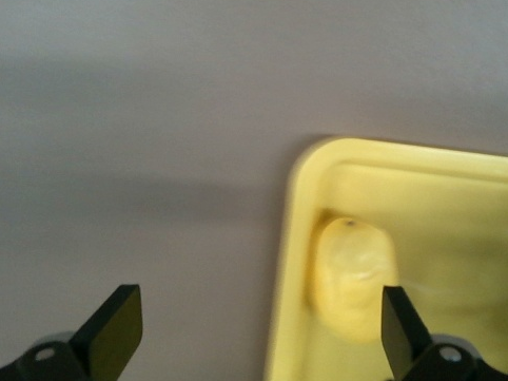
* **jaw tips to the potato seen at (350, 277) forward along the approach axis:** 0.091 m
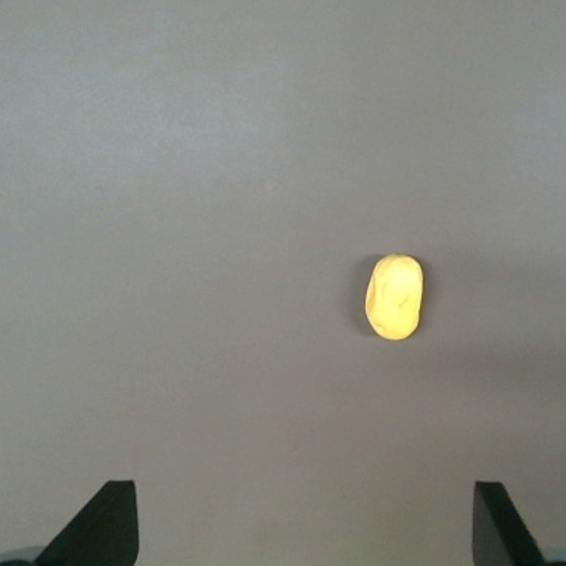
* **jaw tips to the potato seen at (394, 297) forward along the approach axis:** 0.403 m
